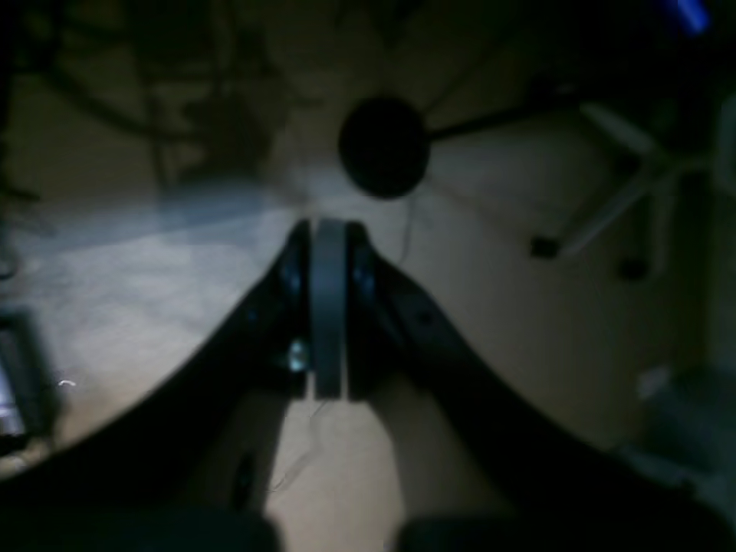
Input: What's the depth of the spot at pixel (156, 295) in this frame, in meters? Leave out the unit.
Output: 0.359
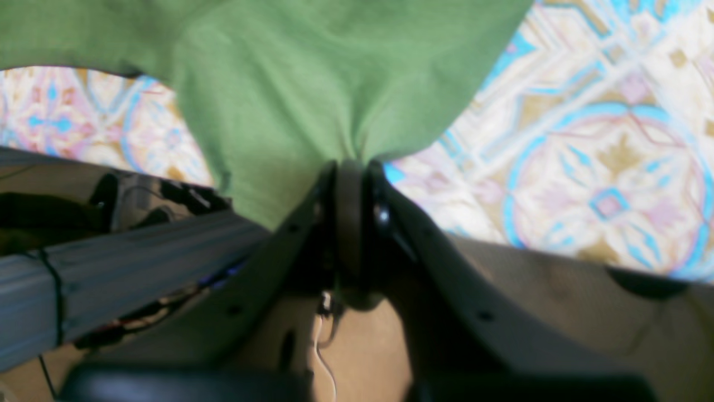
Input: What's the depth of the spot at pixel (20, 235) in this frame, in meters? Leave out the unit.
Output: 0.808
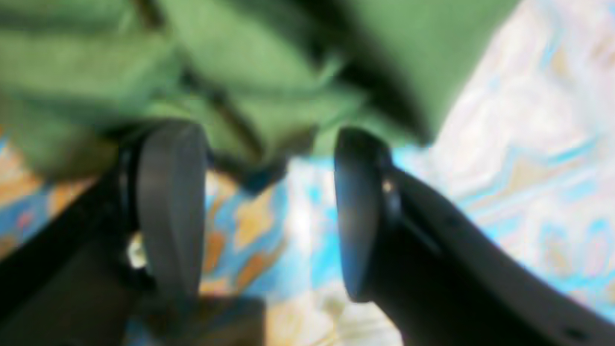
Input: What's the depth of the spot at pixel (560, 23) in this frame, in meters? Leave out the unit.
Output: 0.175
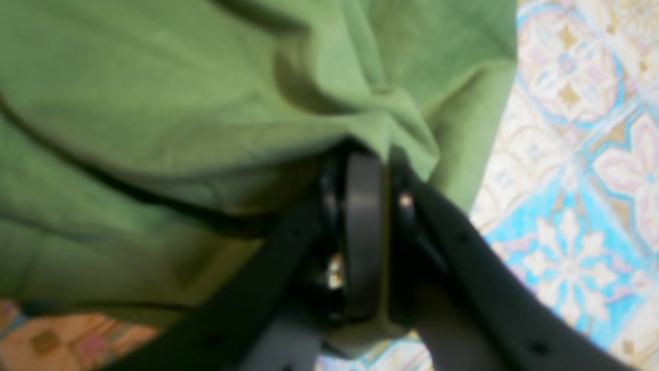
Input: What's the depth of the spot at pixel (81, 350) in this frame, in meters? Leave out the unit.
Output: 0.156
